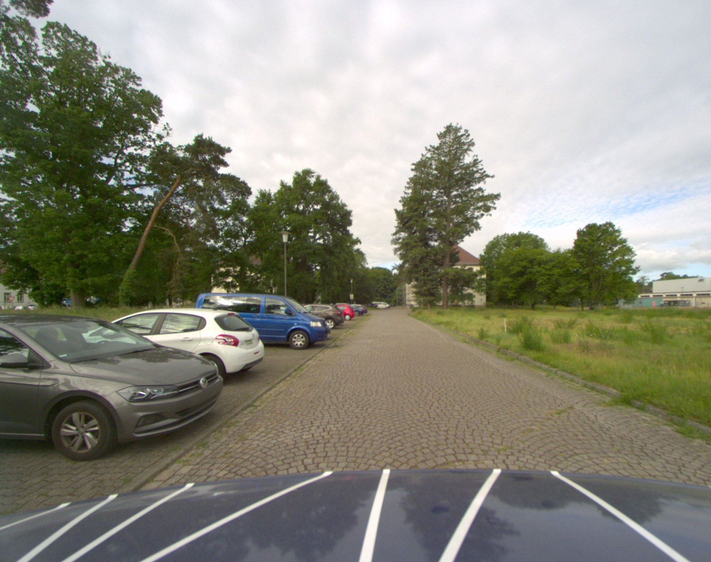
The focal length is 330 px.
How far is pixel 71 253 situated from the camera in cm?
3492

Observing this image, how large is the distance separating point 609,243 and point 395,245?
94.7 feet

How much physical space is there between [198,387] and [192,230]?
38010 millimetres

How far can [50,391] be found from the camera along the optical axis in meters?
3.57

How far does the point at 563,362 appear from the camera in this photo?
7537 mm

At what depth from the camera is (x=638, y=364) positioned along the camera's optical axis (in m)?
7.17

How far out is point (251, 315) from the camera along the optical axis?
11860 millimetres

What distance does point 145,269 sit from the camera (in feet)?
123

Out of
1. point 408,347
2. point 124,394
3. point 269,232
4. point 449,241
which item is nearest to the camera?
point 124,394

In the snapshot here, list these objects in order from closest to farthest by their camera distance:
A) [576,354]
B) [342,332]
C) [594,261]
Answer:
[576,354] → [342,332] → [594,261]

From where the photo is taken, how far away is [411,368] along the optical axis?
8190 millimetres

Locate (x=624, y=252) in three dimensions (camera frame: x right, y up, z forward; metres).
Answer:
(32.68, 3.49, 36.75)

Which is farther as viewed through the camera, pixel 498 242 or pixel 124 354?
pixel 498 242

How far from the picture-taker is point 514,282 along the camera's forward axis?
5426 centimetres

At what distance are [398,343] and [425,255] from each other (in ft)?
129

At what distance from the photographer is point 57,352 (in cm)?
499

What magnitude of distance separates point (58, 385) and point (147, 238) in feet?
122

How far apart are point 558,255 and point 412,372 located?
51.3 meters

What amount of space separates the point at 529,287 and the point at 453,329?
43911 mm

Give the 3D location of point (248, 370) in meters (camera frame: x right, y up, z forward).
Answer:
(-2.14, -1.84, 6.81)

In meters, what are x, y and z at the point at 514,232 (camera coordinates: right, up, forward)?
(37.80, 11.32, 74.42)

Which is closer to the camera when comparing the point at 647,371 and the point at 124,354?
the point at 124,354
